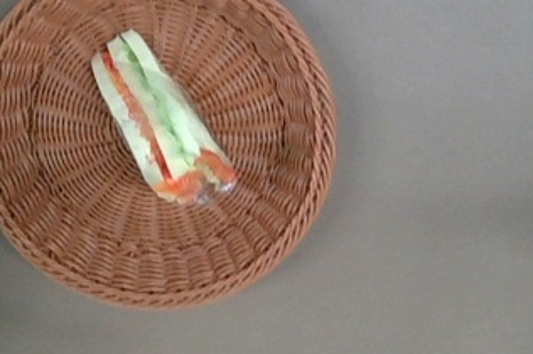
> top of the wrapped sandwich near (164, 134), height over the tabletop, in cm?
Its top is 10.4 cm up.
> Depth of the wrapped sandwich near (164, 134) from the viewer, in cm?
48.6 cm.
